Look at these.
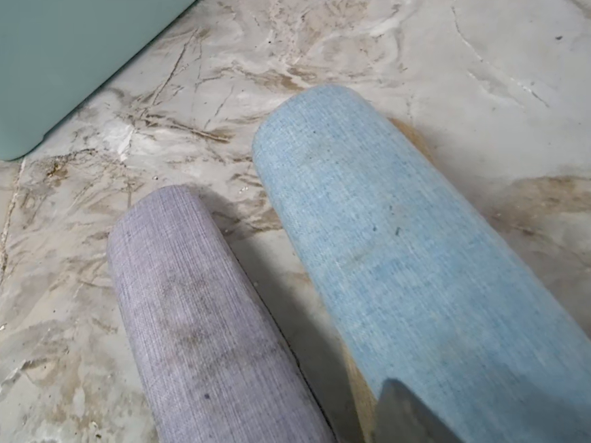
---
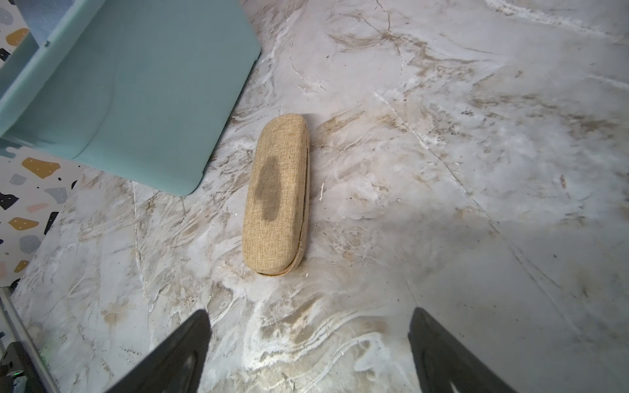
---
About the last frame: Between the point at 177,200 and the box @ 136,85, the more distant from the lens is the point at 177,200.
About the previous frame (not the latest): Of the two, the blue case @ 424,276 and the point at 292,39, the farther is the point at 292,39.
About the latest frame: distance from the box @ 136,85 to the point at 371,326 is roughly three hundred millimetres
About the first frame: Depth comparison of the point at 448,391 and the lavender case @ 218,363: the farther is the lavender case @ 218,363.
